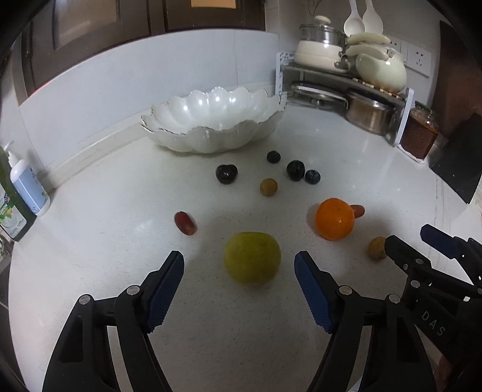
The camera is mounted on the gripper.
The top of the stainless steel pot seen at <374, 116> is 8.6 centimetres above the countertop.
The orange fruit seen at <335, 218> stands 3.4 centimetres high.
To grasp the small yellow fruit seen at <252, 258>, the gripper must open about 4.6 centimetres.
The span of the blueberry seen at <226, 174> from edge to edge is 2.9 centimetres.
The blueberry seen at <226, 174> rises 2.2 centimetres from the countertop.
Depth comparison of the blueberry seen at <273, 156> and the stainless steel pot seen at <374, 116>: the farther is the stainless steel pot.
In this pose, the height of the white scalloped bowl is 7.2 centimetres.
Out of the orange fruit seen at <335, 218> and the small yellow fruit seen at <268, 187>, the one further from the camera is the small yellow fruit.
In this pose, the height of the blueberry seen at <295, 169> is 2.3 centimetres.
